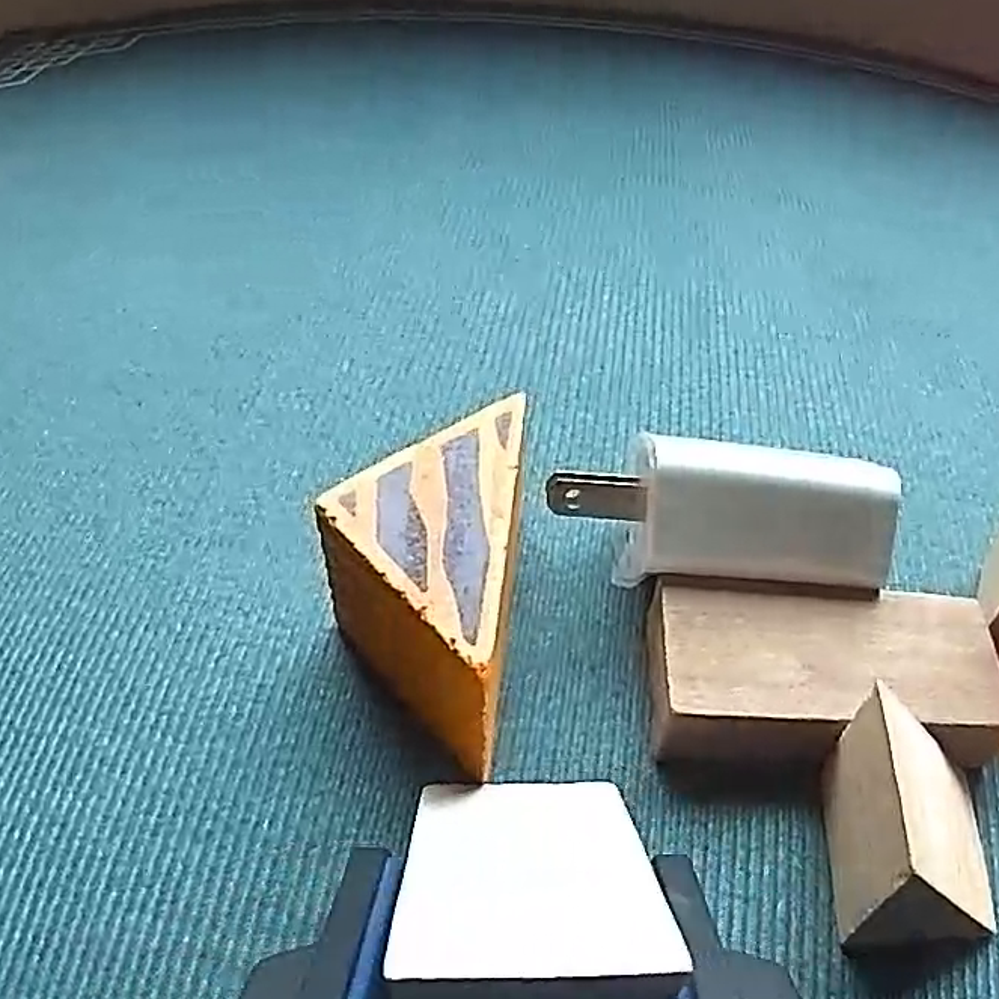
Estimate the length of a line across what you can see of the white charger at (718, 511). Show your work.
Real span ≈ 5.8 cm
Edges: (548, 506), (897, 517)
Span in the image = √((897 - 548)² + (517 - 506)²) = 349 px
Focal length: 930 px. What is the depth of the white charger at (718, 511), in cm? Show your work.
Depth = focal length × real span / span in the image = 930 × 5.8 / 349 = 15.5 cm
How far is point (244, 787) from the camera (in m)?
0.140
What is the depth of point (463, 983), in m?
0.087
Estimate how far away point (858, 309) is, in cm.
22.9
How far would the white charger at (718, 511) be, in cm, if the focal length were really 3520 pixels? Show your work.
Depth = focal length × real span / span in the image = 3520 × 5.8 / 349 = 58.5 cm
